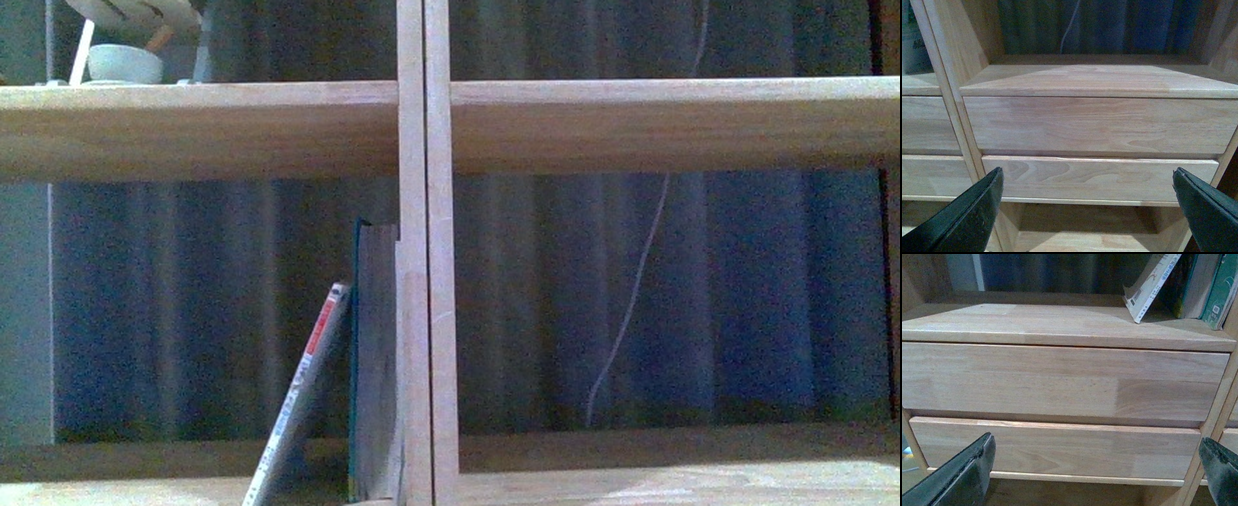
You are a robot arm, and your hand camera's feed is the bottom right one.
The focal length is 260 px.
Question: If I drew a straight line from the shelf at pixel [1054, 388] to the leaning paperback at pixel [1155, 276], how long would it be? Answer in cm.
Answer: 25.2 centimetres

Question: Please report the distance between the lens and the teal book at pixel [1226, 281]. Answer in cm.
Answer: 40.0 centimetres

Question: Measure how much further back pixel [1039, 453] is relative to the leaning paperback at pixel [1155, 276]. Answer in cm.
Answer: 8.4 centimetres

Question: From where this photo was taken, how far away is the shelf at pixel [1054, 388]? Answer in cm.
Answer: 43.9 centimetres

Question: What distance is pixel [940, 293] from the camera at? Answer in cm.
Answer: 62.5 centimetres

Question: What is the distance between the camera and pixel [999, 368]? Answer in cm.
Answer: 42.7 centimetres

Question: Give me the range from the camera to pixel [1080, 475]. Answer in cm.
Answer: 54.7 centimetres

